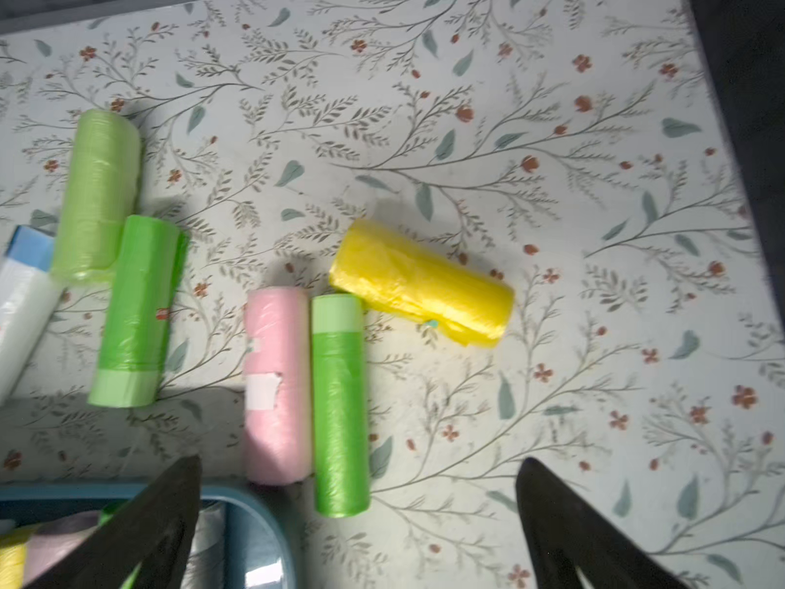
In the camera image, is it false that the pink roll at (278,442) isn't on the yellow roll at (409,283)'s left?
yes

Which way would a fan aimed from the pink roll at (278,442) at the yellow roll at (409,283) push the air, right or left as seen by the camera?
right

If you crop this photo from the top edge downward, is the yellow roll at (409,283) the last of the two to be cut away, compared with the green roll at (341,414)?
no

